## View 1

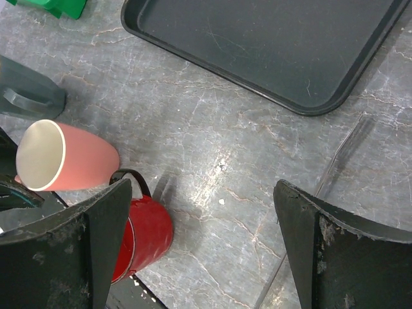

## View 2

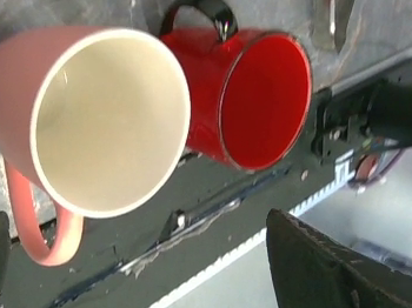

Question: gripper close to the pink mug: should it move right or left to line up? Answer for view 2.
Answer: left

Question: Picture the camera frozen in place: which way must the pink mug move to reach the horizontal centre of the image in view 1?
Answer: right

